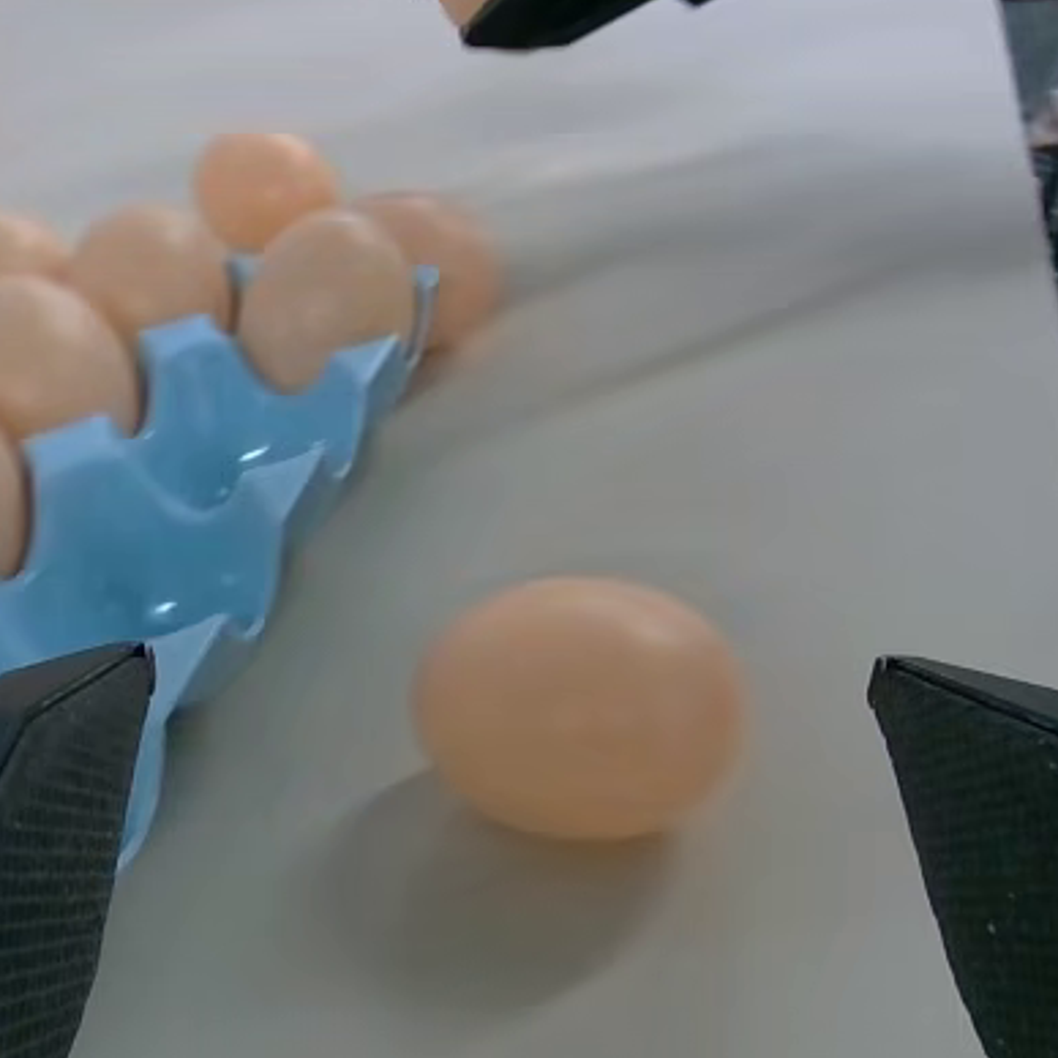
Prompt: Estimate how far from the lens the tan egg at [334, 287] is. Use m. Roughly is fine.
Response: 0.24

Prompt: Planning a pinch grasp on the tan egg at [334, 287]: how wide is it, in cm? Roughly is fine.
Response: 4

